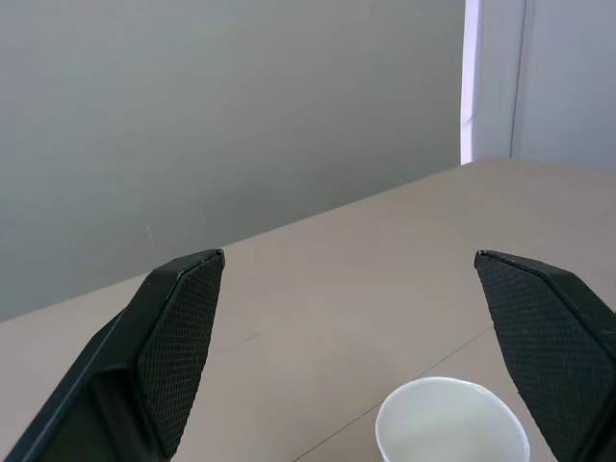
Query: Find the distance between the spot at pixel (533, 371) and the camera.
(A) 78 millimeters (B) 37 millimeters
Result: A
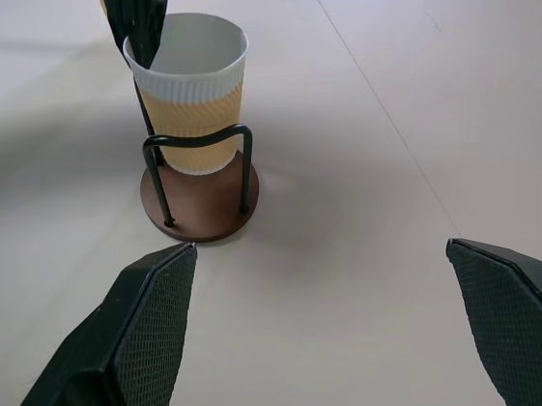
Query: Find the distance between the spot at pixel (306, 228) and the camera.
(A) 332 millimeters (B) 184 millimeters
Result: A
